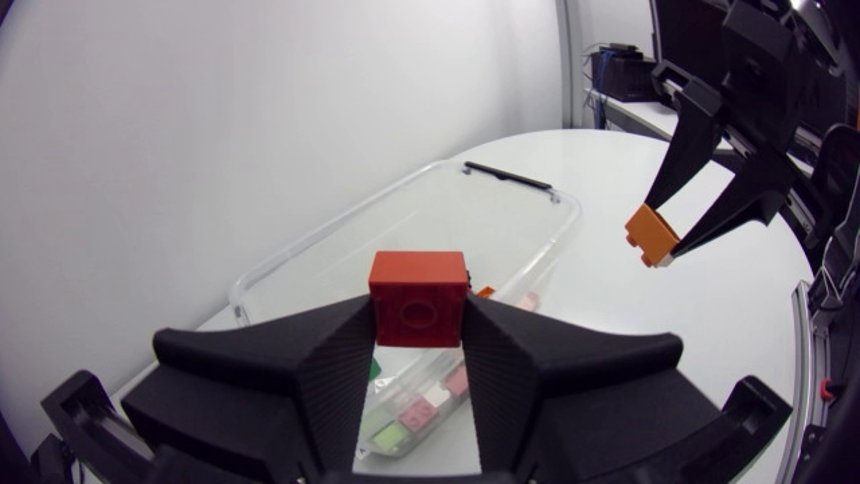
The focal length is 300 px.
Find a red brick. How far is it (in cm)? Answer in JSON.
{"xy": [418, 299], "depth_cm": 9.3}
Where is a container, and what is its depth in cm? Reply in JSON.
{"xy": [539, 214], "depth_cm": 27.8}
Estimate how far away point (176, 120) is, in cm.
34.0
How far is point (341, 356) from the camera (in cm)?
6.3
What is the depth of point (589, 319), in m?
0.329
